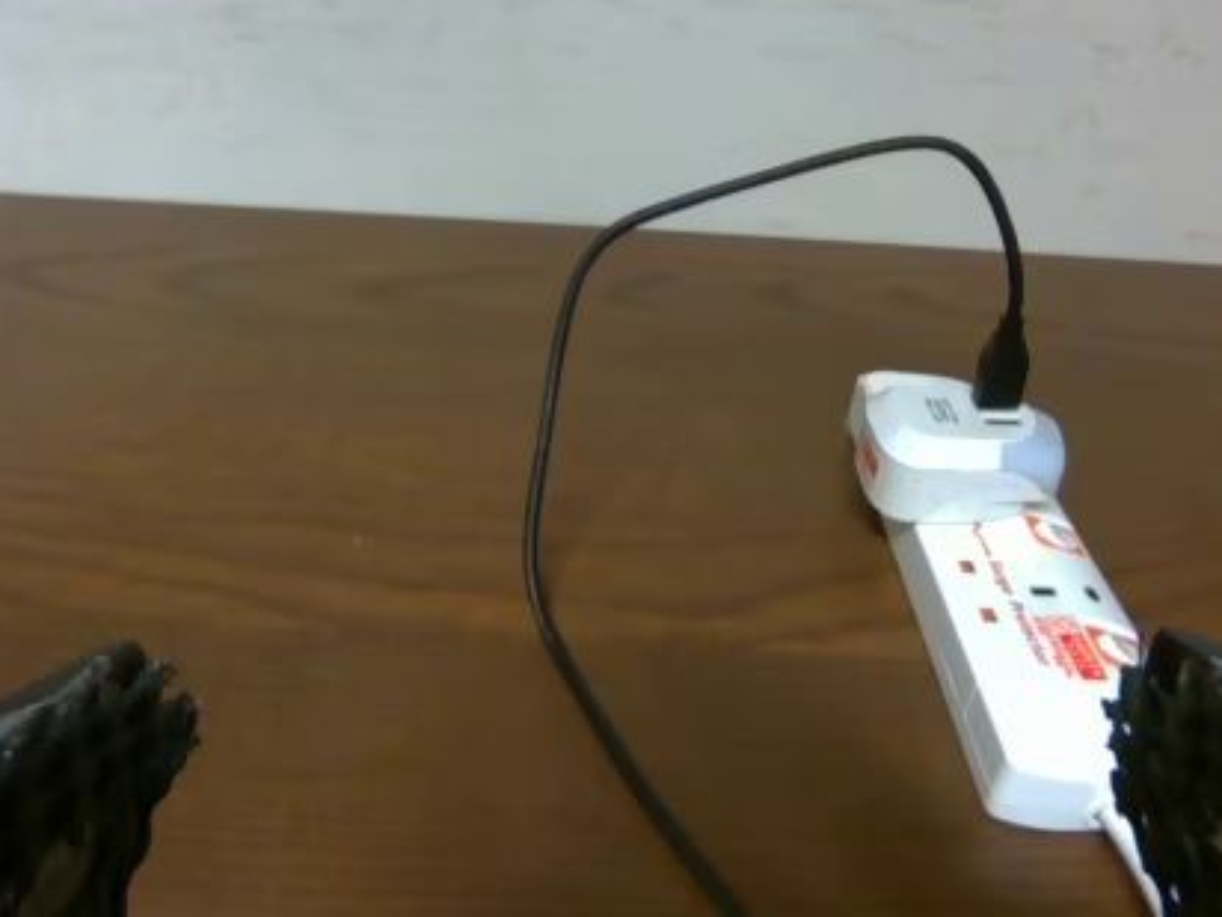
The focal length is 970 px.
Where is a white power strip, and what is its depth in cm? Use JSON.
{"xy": [1030, 633], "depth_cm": 29.9}
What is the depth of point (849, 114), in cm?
56.3
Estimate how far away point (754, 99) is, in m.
0.561
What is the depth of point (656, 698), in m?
0.297
